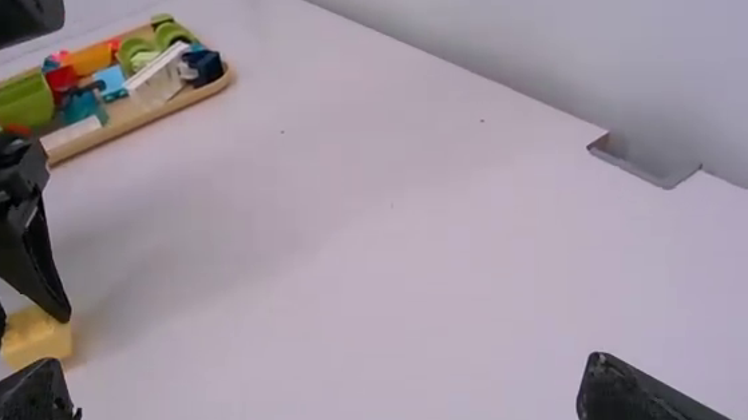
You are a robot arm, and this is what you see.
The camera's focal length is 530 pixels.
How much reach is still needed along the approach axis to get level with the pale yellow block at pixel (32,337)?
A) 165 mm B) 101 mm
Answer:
A
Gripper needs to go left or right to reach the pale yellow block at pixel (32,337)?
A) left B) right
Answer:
A
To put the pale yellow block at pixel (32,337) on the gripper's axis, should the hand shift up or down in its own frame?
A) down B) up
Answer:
A
